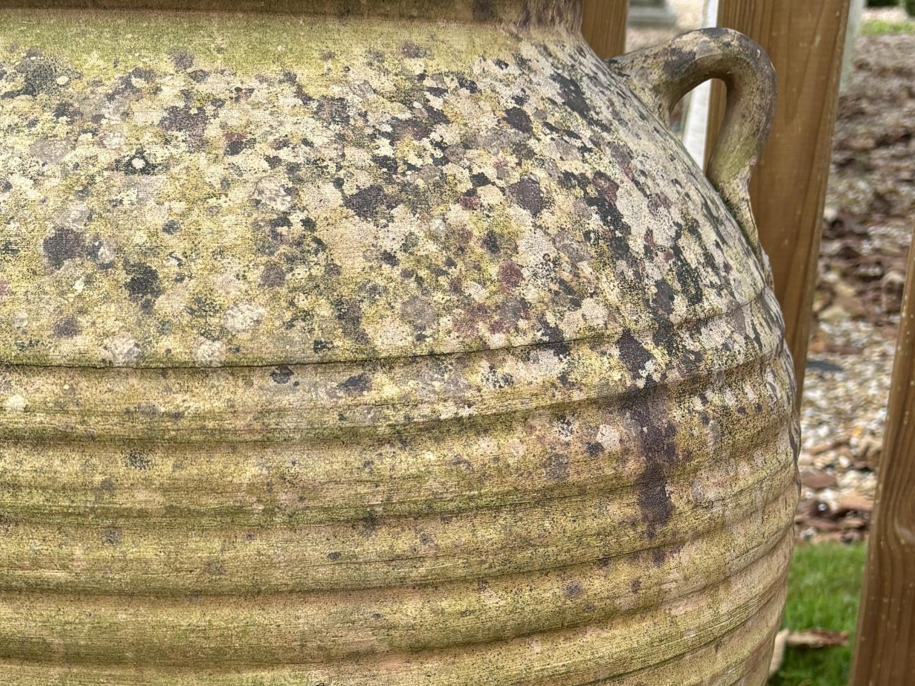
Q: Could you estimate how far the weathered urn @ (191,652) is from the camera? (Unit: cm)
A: Around 83.0 cm.
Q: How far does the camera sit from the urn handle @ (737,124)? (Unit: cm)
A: The camera is 105.5 cm from the urn handle @ (737,124).
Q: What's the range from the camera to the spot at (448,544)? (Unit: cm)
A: Roughly 83.7 cm.
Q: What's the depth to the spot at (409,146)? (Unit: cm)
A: 86.7 cm, roughly.
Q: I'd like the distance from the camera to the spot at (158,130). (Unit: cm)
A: It's about 86.0 cm away.
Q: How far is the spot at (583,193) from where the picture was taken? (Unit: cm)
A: 89.5 cm or so.
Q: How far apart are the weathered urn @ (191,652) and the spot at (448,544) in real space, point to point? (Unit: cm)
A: 11.1 cm
